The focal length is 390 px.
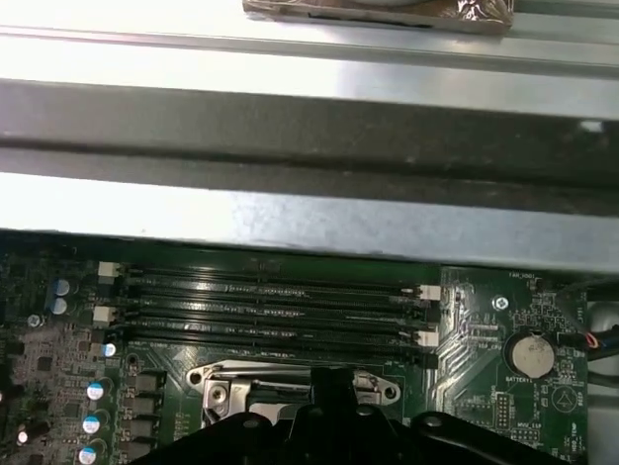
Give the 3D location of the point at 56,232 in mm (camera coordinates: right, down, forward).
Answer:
(-31, 0, 48)

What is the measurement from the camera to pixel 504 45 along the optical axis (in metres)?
0.238

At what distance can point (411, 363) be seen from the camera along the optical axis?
0.589 ft

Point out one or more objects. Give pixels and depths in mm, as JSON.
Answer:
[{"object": "case wall", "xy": [290, 122], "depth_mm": 47}]

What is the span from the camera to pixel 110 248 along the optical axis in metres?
0.193

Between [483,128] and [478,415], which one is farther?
[478,415]

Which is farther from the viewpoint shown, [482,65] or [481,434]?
[482,65]

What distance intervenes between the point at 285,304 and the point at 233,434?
93 millimetres

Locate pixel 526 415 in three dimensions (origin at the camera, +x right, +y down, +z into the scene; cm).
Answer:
(10.5, 8.8, 18.8)

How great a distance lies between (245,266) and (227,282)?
12 millimetres

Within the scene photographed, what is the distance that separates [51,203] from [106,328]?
0.154 m

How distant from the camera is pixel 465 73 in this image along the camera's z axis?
236 millimetres

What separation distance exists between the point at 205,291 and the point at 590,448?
21.1cm

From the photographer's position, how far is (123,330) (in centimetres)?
18.4

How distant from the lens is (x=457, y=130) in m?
0.047

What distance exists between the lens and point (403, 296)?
190 millimetres

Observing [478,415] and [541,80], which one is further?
[541,80]

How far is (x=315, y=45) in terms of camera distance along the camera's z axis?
23.6cm
